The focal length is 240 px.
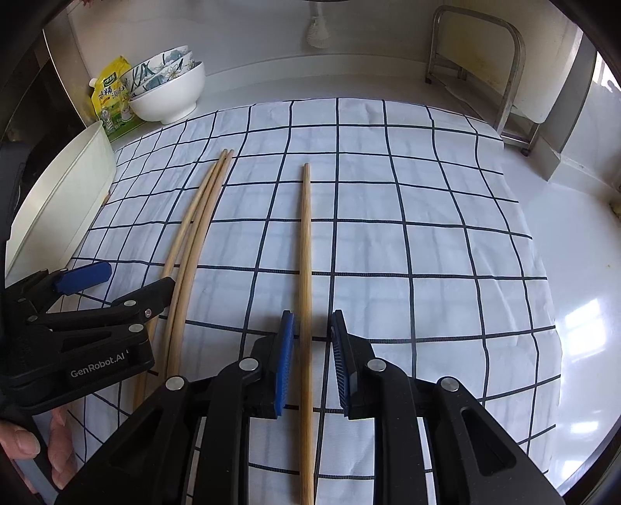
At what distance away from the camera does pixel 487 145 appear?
16.8 cm

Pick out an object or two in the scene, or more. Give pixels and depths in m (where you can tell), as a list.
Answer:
- metal rack [485,70]
- single chopstick [307,272]: 0.142 m
- white counter [582,272]

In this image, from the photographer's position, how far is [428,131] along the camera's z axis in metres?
0.18

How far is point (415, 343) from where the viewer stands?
117mm

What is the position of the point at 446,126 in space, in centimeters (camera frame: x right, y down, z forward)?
(13.0, -13.5, 17.6)

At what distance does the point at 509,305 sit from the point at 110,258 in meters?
0.33

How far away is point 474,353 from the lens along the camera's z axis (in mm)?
108

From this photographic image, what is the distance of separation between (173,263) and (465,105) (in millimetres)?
386

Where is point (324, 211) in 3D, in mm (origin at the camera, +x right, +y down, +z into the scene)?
(9, -37, 164)

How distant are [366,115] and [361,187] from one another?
0.298 feet

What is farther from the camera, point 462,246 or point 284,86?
point 284,86

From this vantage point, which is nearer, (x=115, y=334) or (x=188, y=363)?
(x=115, y=334)

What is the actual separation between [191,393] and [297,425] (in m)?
0.06

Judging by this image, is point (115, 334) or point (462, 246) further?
point (462, 246)

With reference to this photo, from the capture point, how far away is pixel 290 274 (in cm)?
14.4

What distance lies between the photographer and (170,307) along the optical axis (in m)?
0.14

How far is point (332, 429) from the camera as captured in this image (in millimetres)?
100

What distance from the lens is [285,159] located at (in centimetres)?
19.7
